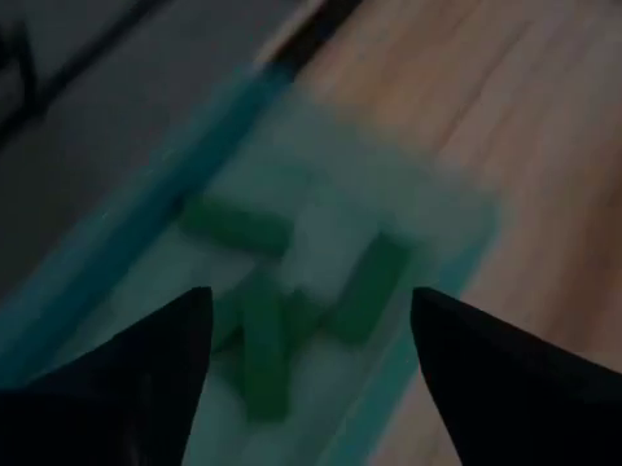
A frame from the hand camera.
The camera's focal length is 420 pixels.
The surface at (11,158) from the surface at (258,337), distance, in millimetres? A rough figure will do. Spell it out.

one thousand three hundred ninety-nine millimetres

How far away from the viewer does the surface at (547,143) sit, in millimetres? A rough figure will do. Spell it out.

three hundred twenty-seven millimetres

Estimate depth: the surface at (258,337). Report lengths in millimetres. A rough figure will do. Spell it out.

two hundred forty-three millimetres

Depth of the surface at (436,244) from the viewer, in millimetres? A rough figure will do. Spell it out.

two hundred eighty-nine millimetres

The surface at (132,405) to the surface at (547,143), how far, in millimetres? A rough figure will do. Spell it out.

three hundred forty-eight millimetres

The surface at (132,405) is it farther from camera than the surface at (312,290)? Answer yes or no.

no

